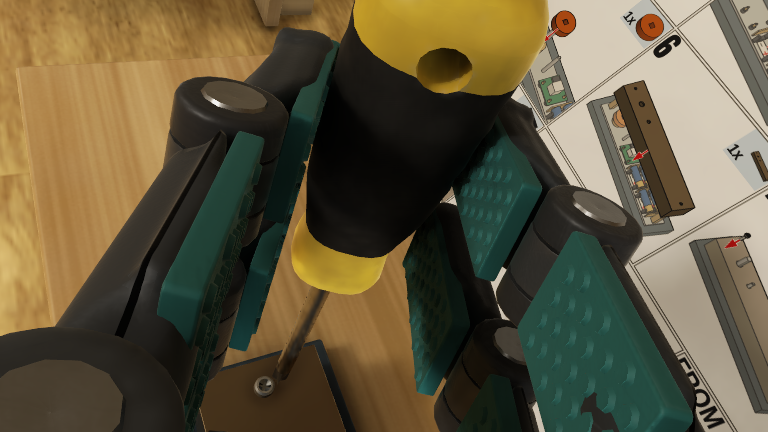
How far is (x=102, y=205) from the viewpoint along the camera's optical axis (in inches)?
13.96

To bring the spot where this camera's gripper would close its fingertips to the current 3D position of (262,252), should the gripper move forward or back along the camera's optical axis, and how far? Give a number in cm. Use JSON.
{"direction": "back", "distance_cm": 2.0}

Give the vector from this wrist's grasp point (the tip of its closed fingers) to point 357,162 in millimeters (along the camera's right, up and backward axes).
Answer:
(-3, 7, 13)

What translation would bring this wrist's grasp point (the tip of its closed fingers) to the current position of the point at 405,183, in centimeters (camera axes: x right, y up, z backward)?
(0.6, 0.3, 1.0)

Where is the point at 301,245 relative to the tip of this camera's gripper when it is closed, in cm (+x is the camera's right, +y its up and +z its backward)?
(-1.9, -1.1, -2.7)

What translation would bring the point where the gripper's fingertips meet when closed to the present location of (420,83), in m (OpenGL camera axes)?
(0.008, 0.018, 0.031)

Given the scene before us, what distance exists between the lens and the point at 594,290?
7.7cm

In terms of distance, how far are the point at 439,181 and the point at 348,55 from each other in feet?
0.10

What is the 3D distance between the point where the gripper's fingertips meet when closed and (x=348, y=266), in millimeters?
30

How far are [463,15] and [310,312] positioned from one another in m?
0.13

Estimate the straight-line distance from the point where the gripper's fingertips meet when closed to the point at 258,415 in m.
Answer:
0.17

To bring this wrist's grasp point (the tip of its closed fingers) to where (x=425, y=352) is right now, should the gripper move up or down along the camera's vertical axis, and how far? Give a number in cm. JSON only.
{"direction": "down", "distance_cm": 3.1}

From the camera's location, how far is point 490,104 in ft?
0.34

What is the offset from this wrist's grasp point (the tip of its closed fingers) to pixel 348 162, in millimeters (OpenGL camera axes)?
(-5, 7, 11)

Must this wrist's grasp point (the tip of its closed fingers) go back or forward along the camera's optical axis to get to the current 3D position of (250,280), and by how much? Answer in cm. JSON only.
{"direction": "back", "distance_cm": 2.3}

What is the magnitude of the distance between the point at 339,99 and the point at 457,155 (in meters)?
0.02

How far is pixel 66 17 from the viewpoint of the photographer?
1491mm

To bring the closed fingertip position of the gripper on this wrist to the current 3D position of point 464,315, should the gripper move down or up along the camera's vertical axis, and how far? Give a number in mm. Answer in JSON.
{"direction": "down", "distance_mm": 22}

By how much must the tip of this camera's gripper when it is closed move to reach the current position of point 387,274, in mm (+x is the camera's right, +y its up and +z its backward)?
(4, -41, -256)

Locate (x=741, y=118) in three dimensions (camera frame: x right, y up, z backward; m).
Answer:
(0.182, 0.050, -0.306)
